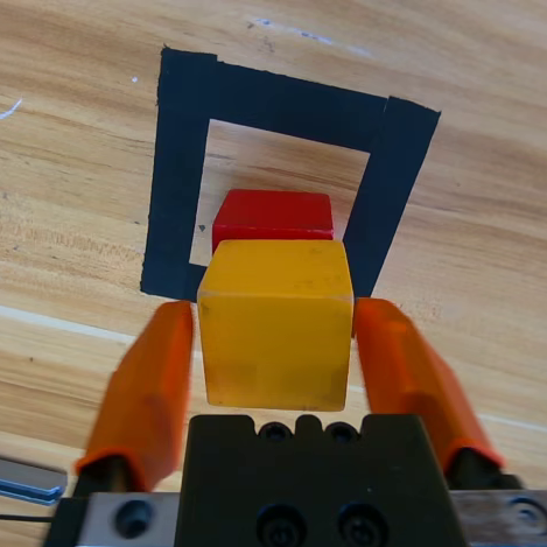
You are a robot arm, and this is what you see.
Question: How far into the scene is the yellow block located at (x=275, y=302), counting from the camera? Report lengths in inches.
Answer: ~4.7 inches

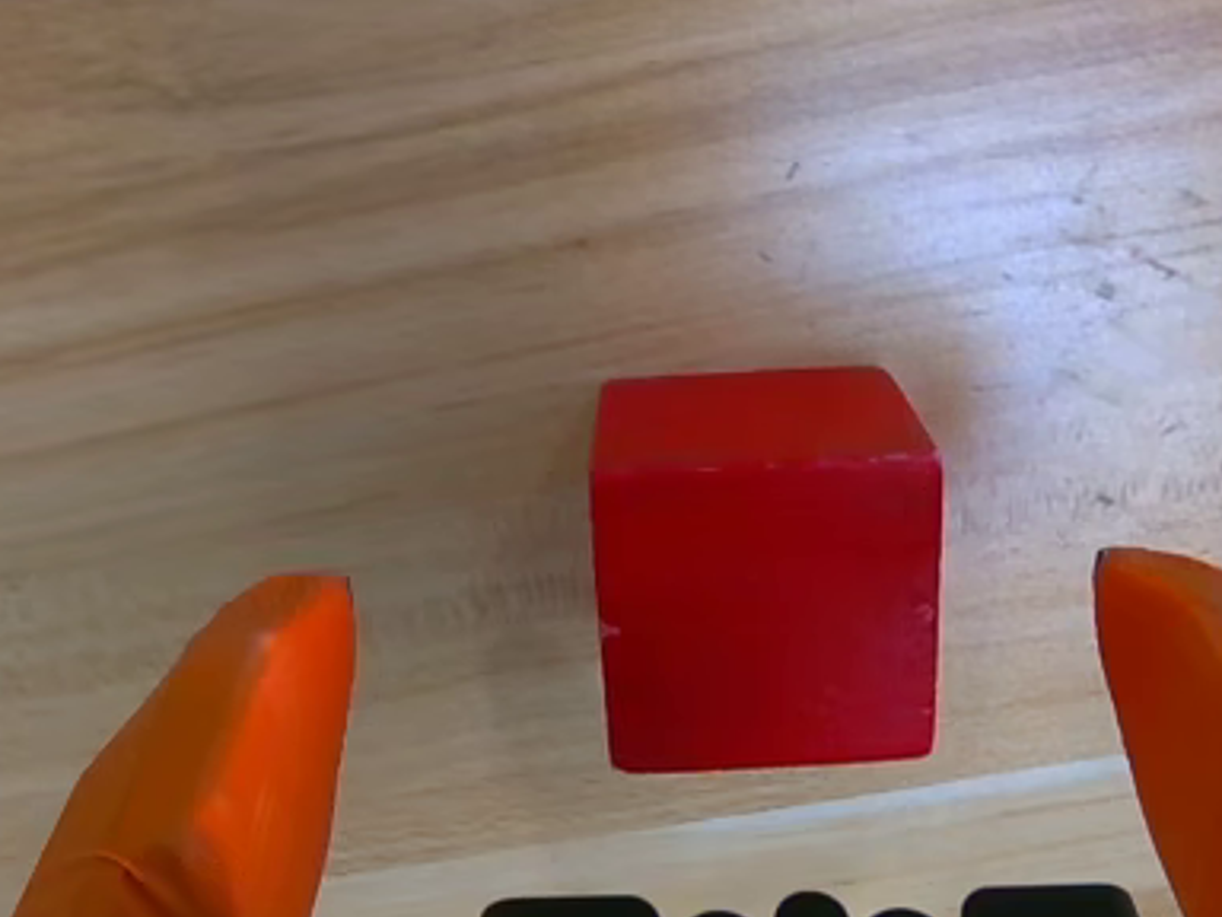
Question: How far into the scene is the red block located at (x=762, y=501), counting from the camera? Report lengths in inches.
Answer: ~5.5 inches

